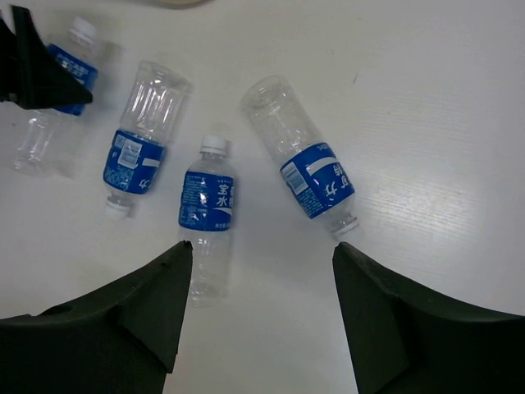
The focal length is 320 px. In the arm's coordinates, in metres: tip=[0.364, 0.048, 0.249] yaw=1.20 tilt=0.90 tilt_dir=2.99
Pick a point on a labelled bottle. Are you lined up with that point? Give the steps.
Labelled bottle: pixel (316, 178)
Spot straight below the gripper: (319, 220)
Offset right in the image ≈ 0.003 m
Offset up in the image ≈ 0.047 m
Image right, in the arm's axes = (cos(yaw), sin(yaw)) = (cos(1.20), sin(1.20)) = (0.362, 0.932)
Image up, in the arm's axes = (-sin(yaw), cos(yaw)) = (-0.932, 0.362)
Move = offset right × image right + offset up × image up = 0.003 × (0.362, 0.932) + 0.047 × (-0.932, 0.362) = (-0.043, 0.020) m
Target = tip + move = (0.364, 0.048) + (-0.043, 0.020) = (0.321, 0.068) m
Length of the move = √((-0.043)² + 0.020²) = 0.047 m
Lined up (within 0.02 m)? 0.047 ≥ 0.02, so no
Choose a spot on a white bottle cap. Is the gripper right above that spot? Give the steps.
White bottle cap: pixel (214, 144)
Spot straight below the gripper: (319, 220)
Offset right in the image ≈ -0.121 m
Offset up in the image ≈ 0.093 m
Image right, in the arm's axes = (cos(yaw), sin(yaw)) = (cos(1.20), sin(1.20)) = (0.362, 0.932)
Image up, in the arm's axes = (-sin(yaw), cos(yaw)) = (-0.932, 0.362)
Move = offset right × image right + offset up × image up = -0.121 × (0.362, 0.932) + 0.093 × (-0.932, 0.362) = (-0.130, -0.079) m
Target = tip + move = (0.364, 0.048) + (-0.130, -0.079) = (0.234, -0.031) m
Length of the move = √((-0.130)² + (-0.079)²) = 0.152 m
Lined up (within 0.02 m)? 0.152 ≥ 0.02, so no
